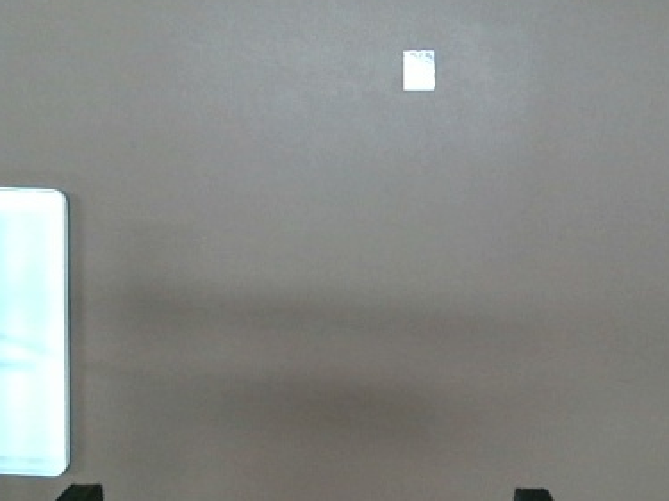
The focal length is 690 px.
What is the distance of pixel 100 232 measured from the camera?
22.44 inches

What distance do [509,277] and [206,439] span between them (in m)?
0.29

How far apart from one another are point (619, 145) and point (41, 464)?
0.55m

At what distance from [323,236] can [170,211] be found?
0.414ft

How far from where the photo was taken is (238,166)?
1.839 ft

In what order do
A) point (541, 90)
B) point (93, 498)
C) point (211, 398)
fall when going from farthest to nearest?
point (211, 398) → point (541, 90) → point (93, 498)

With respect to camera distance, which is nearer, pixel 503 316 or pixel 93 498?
pixel 93 498

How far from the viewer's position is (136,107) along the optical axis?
0.56m

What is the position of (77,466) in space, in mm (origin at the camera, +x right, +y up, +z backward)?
(-219, -184, -598)

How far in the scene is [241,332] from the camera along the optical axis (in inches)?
22.77

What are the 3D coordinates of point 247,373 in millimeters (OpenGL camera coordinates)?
(-73, -103, -583)

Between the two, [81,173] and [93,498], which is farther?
[81,173]

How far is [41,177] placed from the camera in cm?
56.5

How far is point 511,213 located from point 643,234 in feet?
0.36

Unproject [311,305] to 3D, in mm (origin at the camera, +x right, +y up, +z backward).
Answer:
(-19, -46, -574)

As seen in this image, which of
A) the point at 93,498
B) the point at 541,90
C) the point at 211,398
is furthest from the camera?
the point at 211,398

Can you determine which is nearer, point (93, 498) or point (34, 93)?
point (93, 498)

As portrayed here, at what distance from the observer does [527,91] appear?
54.8cm

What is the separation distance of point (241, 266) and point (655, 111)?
0.36 m

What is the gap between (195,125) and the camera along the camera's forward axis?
557mm

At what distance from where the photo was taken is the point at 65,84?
55.5cm

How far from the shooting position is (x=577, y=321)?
57.1 centimetres

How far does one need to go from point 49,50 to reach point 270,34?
0.579 feet
